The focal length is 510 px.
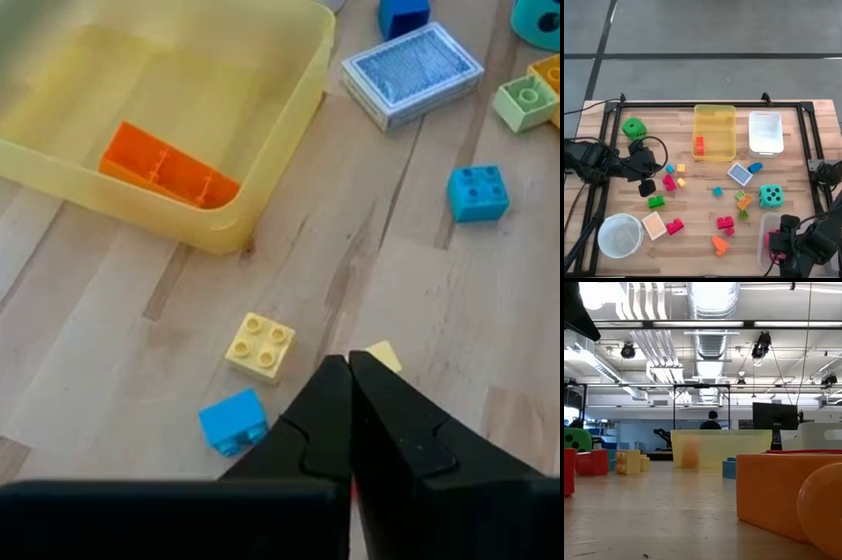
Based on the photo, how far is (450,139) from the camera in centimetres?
37.7

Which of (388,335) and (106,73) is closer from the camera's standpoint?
(388,335)

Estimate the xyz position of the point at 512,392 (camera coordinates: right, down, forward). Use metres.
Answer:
(0.139, 0.067, 0.293)

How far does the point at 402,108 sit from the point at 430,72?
4.5 cm

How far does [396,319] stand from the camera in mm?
317

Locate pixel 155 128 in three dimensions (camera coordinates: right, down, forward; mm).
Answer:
(-96, -118, 397)

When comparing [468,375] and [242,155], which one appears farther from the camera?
[242,155]

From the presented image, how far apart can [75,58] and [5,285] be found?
0.699 ft

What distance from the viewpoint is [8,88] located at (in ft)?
1.372

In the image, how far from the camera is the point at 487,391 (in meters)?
0.295

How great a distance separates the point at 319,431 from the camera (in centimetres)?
6.9

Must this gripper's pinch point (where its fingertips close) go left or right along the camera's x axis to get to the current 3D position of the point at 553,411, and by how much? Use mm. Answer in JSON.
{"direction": "right", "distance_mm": 145}

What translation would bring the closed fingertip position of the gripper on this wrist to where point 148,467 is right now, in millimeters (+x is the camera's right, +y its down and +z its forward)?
(-89, 87, 179)

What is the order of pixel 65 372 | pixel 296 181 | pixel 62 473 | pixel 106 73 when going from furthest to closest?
pixel 106 73, pixel 296 181, pixel 65 372, pixel 62 473

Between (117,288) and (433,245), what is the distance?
0.214 metres

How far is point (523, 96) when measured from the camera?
0.364 m

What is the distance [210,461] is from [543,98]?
1.114ft

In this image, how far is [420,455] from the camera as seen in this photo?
6.3 centimetres

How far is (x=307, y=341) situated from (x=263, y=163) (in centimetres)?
11.4

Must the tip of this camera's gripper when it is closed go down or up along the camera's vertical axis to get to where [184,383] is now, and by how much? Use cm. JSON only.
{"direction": "down", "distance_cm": 4.3}

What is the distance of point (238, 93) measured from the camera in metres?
0.408

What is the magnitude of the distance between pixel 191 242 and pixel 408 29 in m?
0.254

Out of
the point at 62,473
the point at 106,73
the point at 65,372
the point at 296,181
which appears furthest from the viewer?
the point at 106,73

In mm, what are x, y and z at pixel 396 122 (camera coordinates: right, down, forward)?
(88, -119, 379)

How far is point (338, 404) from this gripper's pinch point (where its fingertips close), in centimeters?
3.0

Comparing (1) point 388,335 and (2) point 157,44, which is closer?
(1) point 388,335

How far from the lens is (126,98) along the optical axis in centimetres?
41.2
